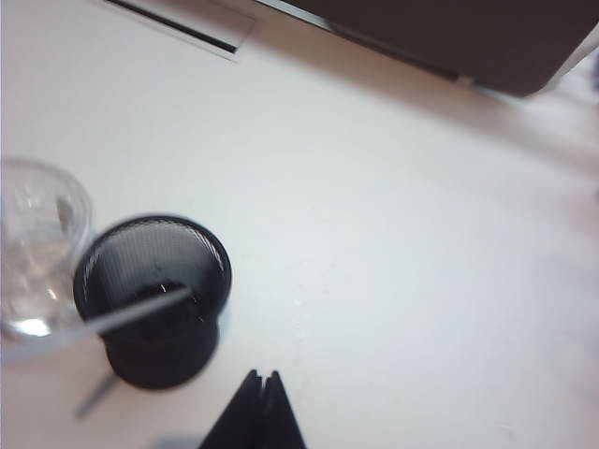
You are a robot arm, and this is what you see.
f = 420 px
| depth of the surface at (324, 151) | 0.506 metres. |
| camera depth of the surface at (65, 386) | 0.304 metres. |
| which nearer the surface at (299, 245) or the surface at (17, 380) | The surface at (17, 380). |
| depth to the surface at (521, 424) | 0.368 metres. |
